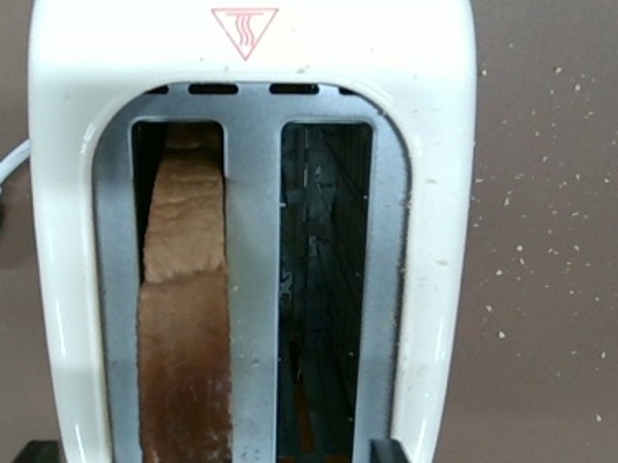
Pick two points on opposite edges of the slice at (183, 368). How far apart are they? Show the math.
Physical span ~ 1.8 cm
Edges: (138, 369), (229, 368)
Apparent span = sqrt((229 - 138)**2 + (369 - 368)**2) = 91 px
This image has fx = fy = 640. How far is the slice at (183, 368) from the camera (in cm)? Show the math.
Depth = focal length * physical span / apparent span = 640 * 1.8 / 91 = 12.7 cm
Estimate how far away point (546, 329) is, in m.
0.37
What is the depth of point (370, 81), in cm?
16.9
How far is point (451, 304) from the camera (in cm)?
19.3
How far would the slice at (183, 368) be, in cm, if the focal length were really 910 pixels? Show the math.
Depth = focal length * physical span / apparent span = 910 * 1.8 / 91 = 18.0 cm
